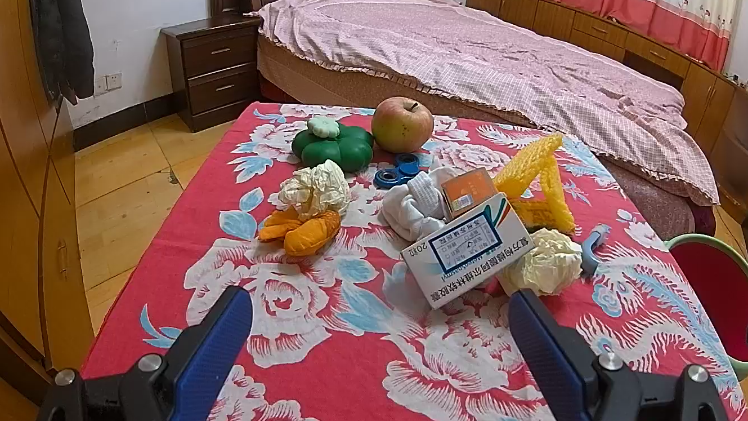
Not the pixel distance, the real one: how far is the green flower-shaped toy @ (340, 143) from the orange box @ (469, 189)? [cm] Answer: 16.0 centimetres
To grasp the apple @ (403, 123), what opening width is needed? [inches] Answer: 2.7 inches
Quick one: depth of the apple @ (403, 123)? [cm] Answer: 38.6 centimetres
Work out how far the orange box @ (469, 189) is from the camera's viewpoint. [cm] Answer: 28.6 centimetres
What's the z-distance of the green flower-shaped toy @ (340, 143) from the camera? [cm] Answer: 38.0 centimetres
